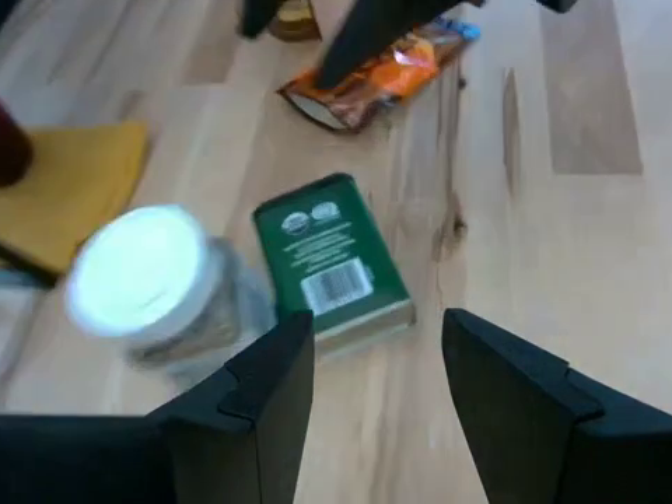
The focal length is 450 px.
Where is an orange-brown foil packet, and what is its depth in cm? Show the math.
Location: (394, 76)
Edges: (303, 113), (464, 48)
Size in pixels = √((464 - 303)² + (113 - 48)²) = 174 px
Real size ≈ 11.8 cm
Distance from the camera = focal length · real size / size in pixels = 450 · 11.8 / 174 = 30.5 cm
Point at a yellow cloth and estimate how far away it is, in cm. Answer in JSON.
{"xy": [41, 214], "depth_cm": 30.4}
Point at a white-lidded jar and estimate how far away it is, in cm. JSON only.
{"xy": [165, 294], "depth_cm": 13.4}
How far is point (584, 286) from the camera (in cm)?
21.6
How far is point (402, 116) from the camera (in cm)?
28.8
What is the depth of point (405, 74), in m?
0.29
